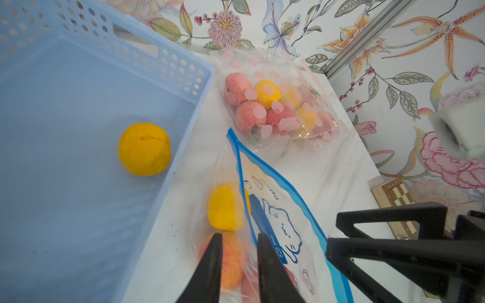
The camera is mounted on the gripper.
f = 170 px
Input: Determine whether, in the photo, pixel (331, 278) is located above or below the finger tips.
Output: Below.
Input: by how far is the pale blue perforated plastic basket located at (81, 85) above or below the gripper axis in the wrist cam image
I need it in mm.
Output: 51 millimetres up.
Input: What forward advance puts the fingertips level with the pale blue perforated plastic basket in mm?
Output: 205 millimetres.
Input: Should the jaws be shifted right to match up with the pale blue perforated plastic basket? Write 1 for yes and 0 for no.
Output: 0
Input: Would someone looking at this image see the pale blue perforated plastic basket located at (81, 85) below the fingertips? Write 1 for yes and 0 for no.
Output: 0.
